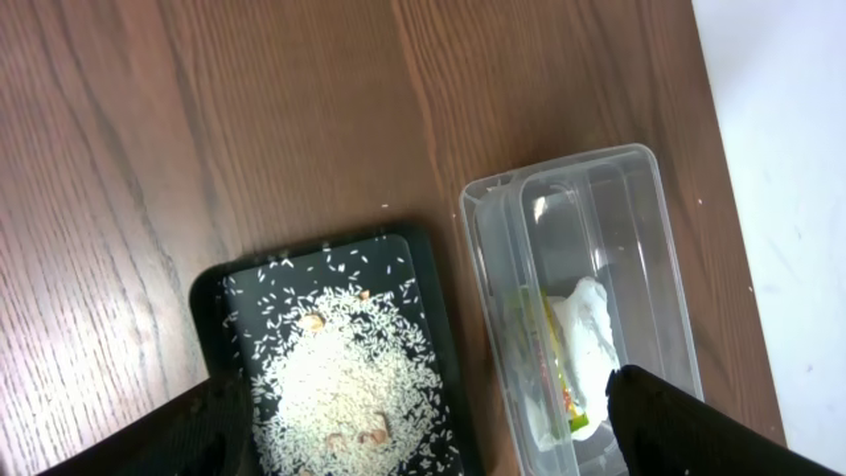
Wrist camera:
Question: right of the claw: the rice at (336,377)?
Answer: No.

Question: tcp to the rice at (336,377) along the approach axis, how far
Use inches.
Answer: 8.3

